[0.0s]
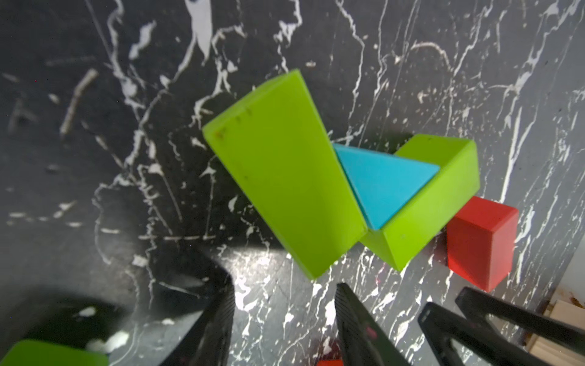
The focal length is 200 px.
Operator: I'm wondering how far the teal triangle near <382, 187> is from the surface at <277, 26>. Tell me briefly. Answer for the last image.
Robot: Just about 6.5 cm.
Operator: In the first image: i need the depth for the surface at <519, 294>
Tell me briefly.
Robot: Maybe 25.9 cm.
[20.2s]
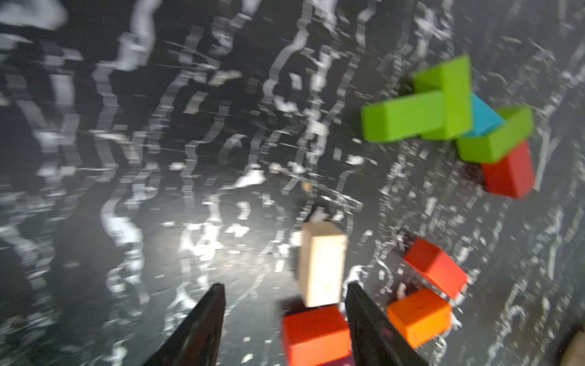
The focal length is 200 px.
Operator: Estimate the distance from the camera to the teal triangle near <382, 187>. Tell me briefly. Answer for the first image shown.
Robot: 7.4 cm or so.
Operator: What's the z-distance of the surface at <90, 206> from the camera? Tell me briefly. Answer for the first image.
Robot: About 6.4 cm from the camera.
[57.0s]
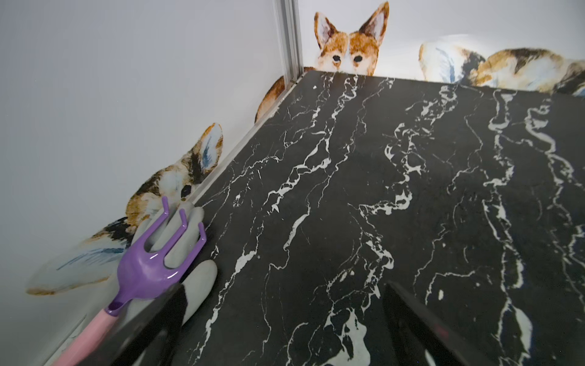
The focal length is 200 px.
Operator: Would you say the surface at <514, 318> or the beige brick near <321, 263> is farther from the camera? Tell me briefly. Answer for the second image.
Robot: My answer is the surface at <514, 318>.
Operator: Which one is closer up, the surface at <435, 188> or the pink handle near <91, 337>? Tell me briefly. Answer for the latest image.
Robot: Should be the pink handle near <91, 337>.
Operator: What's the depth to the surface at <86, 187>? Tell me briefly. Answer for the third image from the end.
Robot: I'd say 6.3 cm.
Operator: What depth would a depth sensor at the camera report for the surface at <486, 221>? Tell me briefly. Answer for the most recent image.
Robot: 20.8 cm from the camera.
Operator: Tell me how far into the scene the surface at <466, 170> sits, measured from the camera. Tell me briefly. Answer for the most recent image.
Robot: 24.7 cm.
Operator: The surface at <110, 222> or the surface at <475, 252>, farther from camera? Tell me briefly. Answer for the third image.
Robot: The surface at <110, 222> is the more distant one.
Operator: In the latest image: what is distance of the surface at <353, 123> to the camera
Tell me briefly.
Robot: Depth: 33.6 cm.
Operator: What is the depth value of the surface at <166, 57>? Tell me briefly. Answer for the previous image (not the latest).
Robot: It's 13.9 cm away.
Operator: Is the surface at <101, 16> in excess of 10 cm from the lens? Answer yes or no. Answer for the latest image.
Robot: yes
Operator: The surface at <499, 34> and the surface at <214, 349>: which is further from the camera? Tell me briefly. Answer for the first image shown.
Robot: The surface at <499, 34> is the farther one.
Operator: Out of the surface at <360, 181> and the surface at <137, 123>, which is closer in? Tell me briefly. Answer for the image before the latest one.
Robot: The surface at <137, 123> is nearer the lens.
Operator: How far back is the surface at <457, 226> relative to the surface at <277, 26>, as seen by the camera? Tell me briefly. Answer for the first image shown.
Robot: Looks like 6.5 cm.
